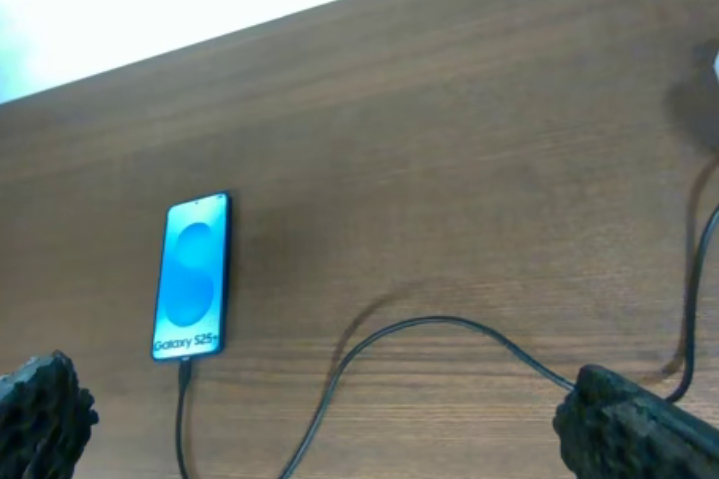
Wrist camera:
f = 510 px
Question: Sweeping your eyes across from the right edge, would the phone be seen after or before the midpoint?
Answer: After

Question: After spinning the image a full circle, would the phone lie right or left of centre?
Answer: Left

